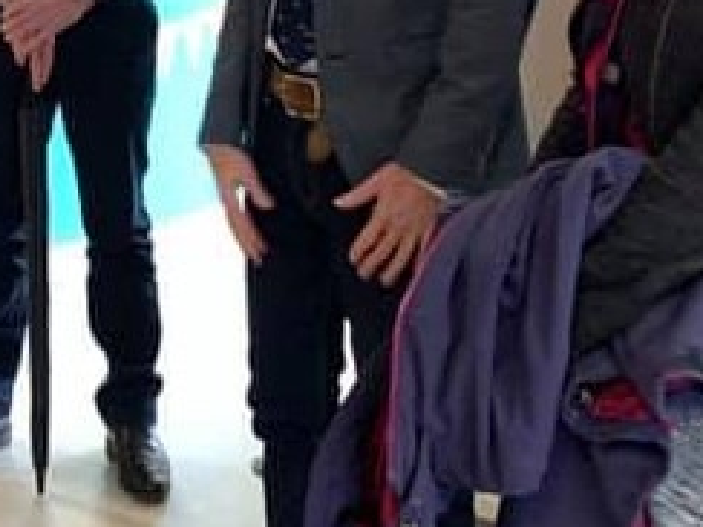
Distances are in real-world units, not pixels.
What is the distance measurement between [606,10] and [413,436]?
425mm

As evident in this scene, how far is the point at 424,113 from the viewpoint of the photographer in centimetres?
234

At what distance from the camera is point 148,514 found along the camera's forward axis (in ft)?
11.9

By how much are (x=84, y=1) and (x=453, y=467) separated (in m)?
1.88

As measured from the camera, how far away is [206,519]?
11.8 ft

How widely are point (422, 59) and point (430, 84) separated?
0.05 metres

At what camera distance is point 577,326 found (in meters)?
1.75

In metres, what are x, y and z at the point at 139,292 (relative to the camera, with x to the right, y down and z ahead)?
(-0.40, 0.05, 3.74)

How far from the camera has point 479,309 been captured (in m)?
1.77

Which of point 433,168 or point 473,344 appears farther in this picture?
point 433,168

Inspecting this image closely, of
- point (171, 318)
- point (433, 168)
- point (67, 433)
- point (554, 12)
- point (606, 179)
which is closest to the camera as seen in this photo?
point (606, 179)

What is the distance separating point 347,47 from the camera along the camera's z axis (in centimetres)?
240

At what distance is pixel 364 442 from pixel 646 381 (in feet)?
1.23

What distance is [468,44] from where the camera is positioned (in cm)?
232

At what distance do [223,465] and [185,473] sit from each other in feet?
0.29

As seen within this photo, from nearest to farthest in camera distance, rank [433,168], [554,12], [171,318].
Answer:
[433,168] < [554,12] < [171,318]

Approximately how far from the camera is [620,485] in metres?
1.77

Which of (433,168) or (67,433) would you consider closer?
(433,168)

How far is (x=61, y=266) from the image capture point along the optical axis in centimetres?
527

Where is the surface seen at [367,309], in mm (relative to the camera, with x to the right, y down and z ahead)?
(19, 56, 2477)

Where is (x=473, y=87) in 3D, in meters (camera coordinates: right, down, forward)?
(0.14, -0.20, 2.32)

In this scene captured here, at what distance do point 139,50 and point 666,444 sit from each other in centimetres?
203

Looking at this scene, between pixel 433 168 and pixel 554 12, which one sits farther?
pixel 554 12
